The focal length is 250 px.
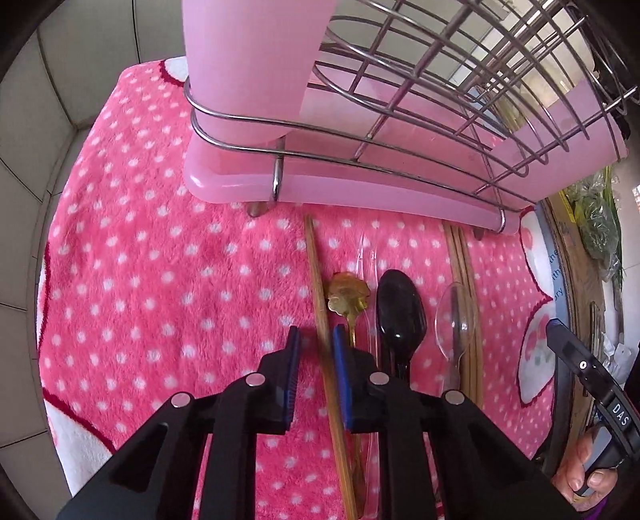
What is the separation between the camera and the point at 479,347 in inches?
6.25

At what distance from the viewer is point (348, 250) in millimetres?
151

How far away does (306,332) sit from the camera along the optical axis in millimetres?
131

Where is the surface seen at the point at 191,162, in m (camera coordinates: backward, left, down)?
(-0.105, 0.065, -0.055)

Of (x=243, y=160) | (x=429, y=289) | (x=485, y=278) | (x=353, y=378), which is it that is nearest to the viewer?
(x=353, y=378)

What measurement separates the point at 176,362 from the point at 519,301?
293 mm

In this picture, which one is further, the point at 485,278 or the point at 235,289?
the point at 485,278

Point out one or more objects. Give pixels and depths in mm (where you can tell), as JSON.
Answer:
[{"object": "single wooden chopstick", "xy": [318, 288], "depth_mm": 136}, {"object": "clear spoon", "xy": [456, 320]}, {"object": "wire rack", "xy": [400, 132]}, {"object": "pink dotted cloth", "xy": [160, 280], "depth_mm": 114}, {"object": "gold spoon", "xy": [346, 298], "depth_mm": 138}, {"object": "pink cup", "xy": [252, 68], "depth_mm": 64}]

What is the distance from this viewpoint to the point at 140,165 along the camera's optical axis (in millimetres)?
122

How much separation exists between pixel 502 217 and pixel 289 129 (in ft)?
0.559

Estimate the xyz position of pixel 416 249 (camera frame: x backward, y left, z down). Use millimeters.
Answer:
(-166, -70, -16)

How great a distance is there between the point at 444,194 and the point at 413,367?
0.371 ft

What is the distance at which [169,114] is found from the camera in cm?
13.4

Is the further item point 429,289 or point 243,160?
point 429,289

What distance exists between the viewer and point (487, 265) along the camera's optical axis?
186 millimetres

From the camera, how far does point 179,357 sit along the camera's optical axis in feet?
0.356

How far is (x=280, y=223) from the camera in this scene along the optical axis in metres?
0.142

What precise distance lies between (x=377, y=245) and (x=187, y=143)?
148 millimetres
